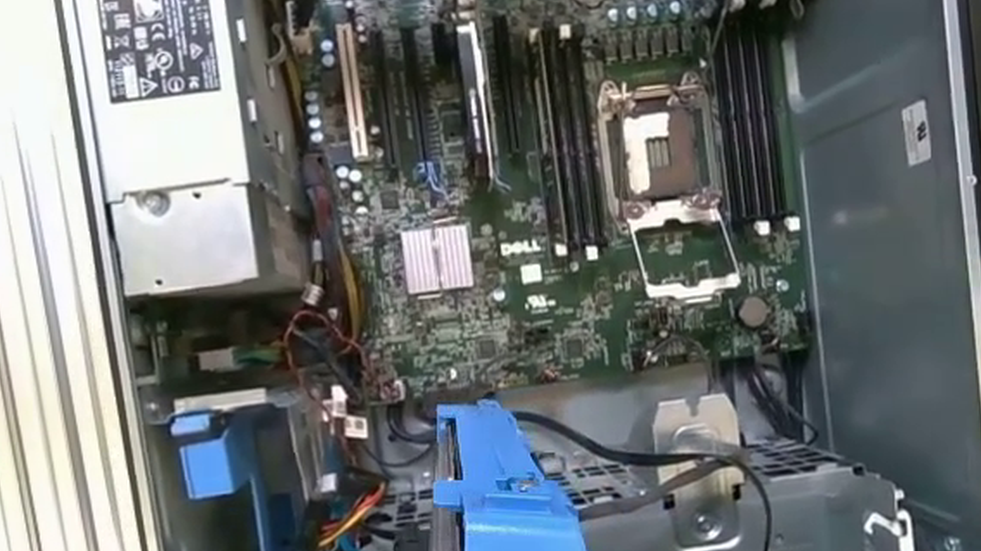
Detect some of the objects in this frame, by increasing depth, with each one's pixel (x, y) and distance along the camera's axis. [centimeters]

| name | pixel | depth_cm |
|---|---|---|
| black cable | [356, 481] | 32.5 |
| black cable | [700, 472] | 37.2 |
| black cable | [702, 354] | 46.9 |
| black cable | [394, 417] | 47.3 |
| black cable | [793, 370] | 48.4 |
| black cable | [784, 418] | 48.6 |

